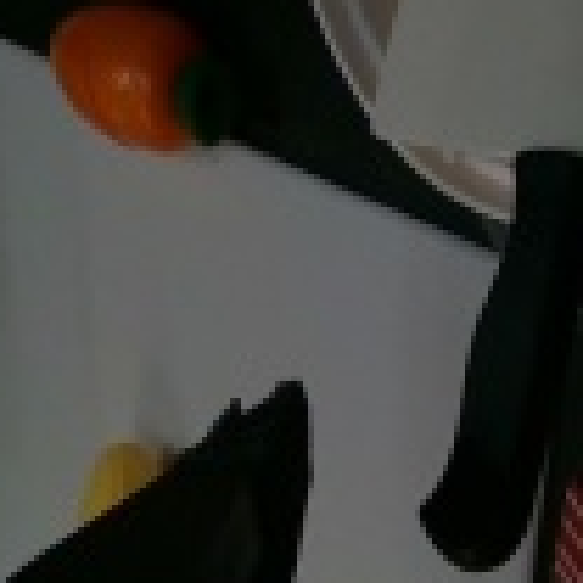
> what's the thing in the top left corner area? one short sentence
It's a shiny orange toy vegetable with a green top, probably a carrot.
> 13 cm: is the point at (305, 350) farther than that from the camera? (Y/N)
Y
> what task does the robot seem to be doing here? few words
Probably picking up the yellow object
> Find the depth of the black handle at (540, 350).
~13.4 cm
> What's the depth to the point at (456, 19)?
~16.4 cm
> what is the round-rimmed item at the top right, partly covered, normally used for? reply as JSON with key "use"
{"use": "holding or serving food"}
> Tell me the distance from the viewpoint to the point at (81, 159).
~36.7 cm
